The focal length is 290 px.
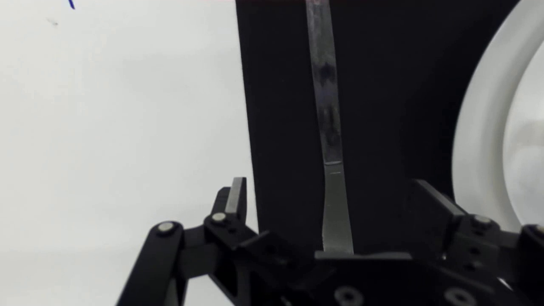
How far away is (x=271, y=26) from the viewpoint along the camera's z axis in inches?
7.07

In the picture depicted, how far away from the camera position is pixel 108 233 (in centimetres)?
22.8

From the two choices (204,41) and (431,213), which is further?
(204,41)

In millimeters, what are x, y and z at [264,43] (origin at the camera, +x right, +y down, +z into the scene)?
(-2, -68, 183)

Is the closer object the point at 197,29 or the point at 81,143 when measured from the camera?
the point at 197,29

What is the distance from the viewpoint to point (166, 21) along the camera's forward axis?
18.3 centimetres

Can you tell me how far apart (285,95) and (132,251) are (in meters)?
0.172

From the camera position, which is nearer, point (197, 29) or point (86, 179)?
point (197, 29)

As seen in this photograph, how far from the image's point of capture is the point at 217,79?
0.191m

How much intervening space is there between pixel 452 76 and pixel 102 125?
0.234m

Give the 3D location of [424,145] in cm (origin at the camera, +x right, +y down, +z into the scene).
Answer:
(10.5, -0.5, 19.4)

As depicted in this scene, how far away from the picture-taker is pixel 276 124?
196mm

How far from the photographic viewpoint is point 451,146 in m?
0.193

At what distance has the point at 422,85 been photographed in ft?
0.605

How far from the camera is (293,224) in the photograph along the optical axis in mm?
216

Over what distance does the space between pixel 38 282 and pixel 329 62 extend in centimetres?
29.2

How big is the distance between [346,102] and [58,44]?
0.630ft
